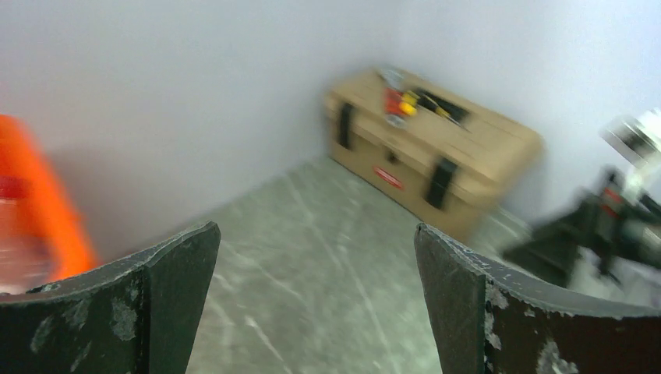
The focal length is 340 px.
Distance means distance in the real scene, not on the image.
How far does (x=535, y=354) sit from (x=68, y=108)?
62.1 centimetres

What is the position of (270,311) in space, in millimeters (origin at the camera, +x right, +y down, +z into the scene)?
(-106, 221, 607)

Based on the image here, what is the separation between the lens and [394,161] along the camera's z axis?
0.730 metres

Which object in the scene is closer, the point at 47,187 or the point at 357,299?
the point at 47,187

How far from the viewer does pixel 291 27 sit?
2.169ft

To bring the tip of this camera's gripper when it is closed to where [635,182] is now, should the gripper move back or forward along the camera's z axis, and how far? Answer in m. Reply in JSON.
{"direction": "forward", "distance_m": 0.158}

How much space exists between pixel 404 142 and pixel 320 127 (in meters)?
0.274

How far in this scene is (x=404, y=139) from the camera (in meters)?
0.675

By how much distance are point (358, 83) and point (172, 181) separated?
46.1cm

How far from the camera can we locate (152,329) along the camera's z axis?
0.094 metres

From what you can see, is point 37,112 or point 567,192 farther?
point 567,192

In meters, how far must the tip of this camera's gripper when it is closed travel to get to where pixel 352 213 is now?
0.640

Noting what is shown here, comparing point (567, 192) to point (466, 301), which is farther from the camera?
point (567, 192)

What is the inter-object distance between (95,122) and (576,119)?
2.832 feet

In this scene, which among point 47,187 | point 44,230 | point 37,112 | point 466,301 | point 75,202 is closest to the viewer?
point 466,301

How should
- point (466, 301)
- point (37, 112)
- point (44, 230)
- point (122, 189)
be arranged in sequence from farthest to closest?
point (122, 189)
point (37, 112)
point (44, 230)
point (466, 301)

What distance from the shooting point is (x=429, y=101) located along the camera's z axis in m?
0.733

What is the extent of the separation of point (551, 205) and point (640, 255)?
20.13 inches

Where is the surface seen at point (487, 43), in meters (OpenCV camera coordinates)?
(0.338, -0.312, 0.714)

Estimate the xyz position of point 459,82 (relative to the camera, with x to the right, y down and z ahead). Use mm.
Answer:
(311, -254, 802)

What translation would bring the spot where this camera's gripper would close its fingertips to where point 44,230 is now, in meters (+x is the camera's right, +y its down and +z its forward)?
(-0.216, 0.015, 0.110)

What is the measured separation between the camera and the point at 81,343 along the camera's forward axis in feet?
0.220

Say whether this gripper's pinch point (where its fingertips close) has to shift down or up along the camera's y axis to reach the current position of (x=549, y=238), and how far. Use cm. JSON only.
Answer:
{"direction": "down", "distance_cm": 3.2}

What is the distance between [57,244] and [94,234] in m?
0.448

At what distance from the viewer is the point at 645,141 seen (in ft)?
0.968

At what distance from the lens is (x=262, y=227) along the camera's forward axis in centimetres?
74.4

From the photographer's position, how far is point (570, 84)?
0.634m
